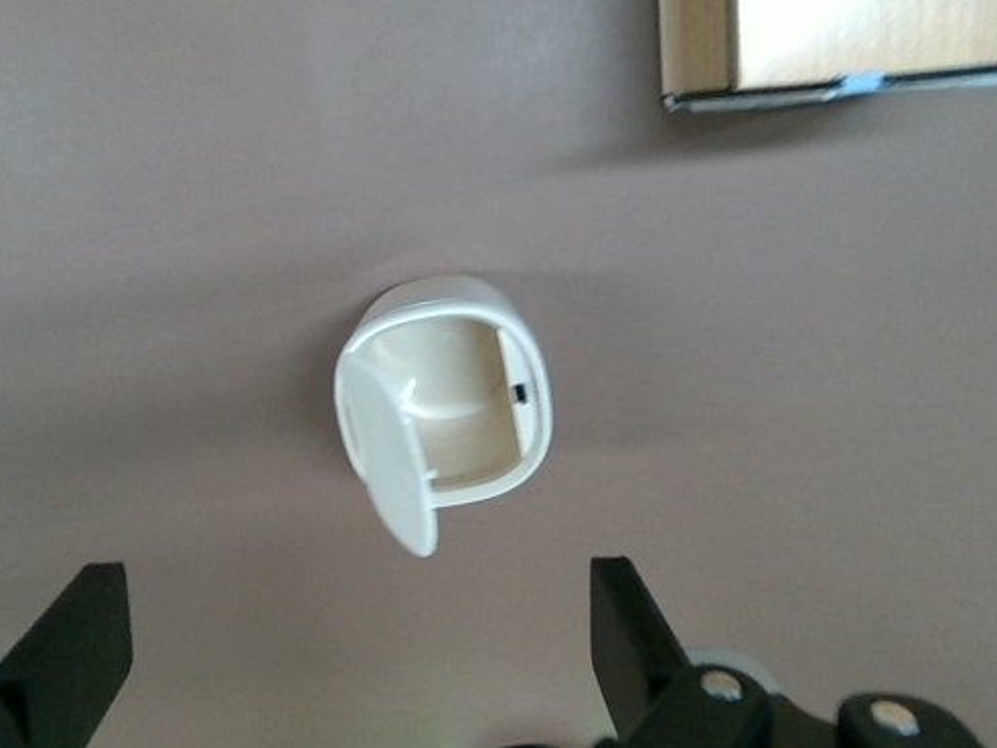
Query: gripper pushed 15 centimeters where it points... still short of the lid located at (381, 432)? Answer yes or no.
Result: yes
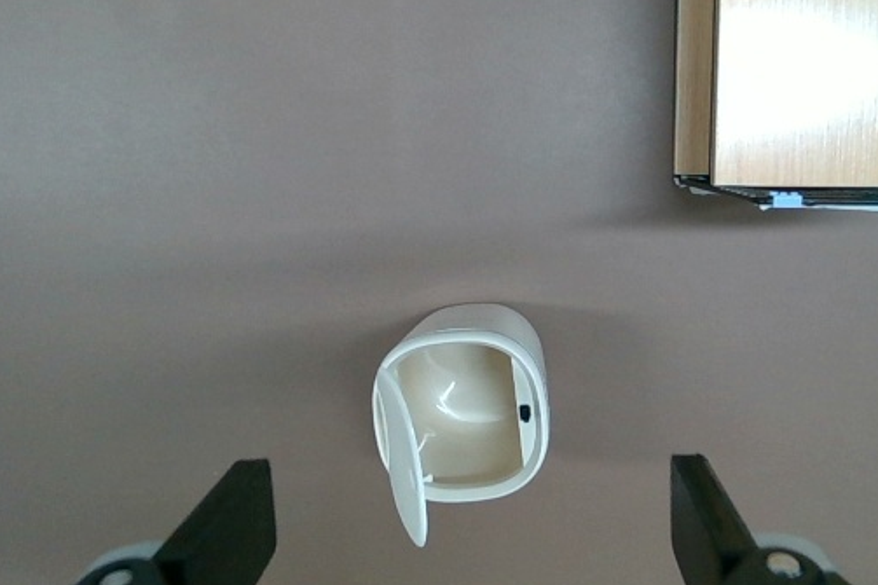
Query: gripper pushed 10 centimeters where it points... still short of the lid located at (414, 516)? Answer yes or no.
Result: yes
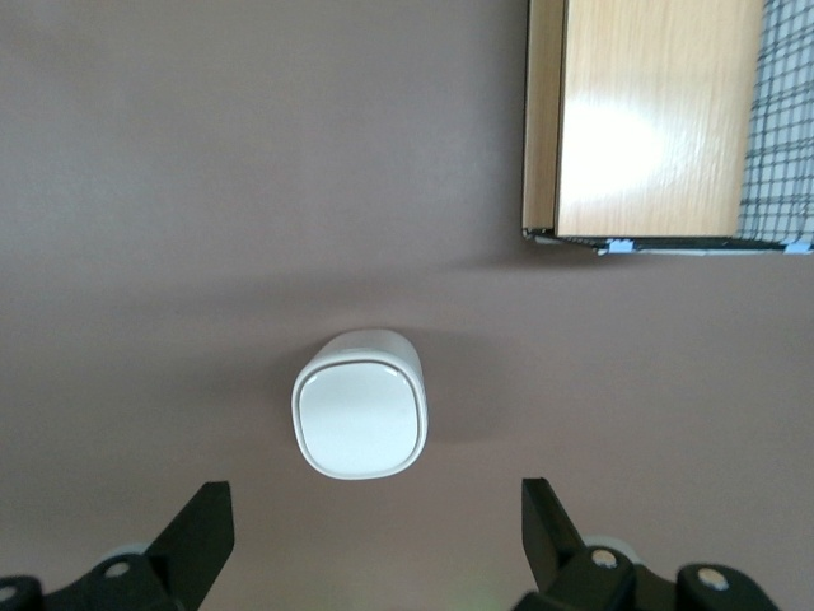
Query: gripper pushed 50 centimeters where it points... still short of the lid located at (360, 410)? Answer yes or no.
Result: no
